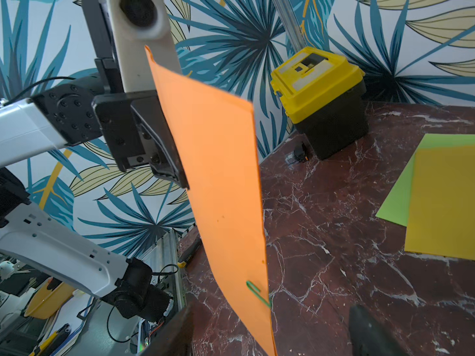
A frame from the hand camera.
Query: If you stood in front of the camera, facing it, which way, left or right, would you turn your head to look straight at the lime green document?
Result: left
Query: To keep clear of the lime green document, which way should the gripper head, right or left, from the camera's view?
Result: left
